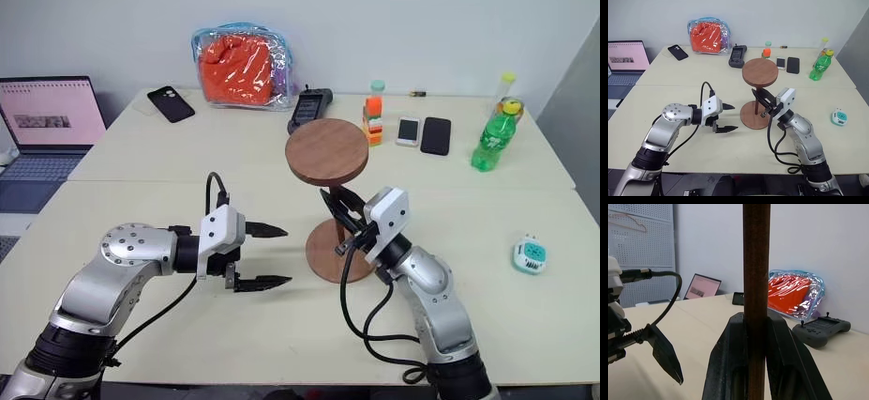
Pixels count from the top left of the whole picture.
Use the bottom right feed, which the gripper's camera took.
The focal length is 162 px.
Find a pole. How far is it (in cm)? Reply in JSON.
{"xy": [756, 285], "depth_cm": 7.6}
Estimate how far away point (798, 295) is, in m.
0.61
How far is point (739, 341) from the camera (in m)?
0.07
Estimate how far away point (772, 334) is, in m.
0.07
